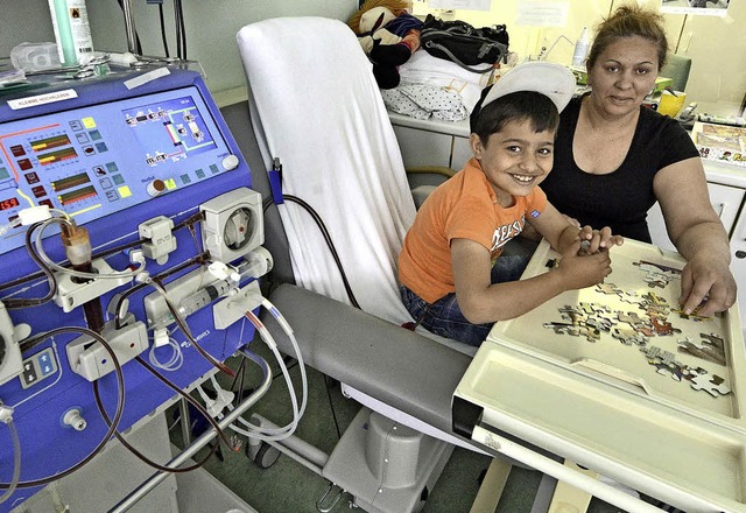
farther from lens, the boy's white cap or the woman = woman
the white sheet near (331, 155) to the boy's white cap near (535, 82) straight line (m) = 0.50
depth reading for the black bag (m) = 2.21
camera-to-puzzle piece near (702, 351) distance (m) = 1.22
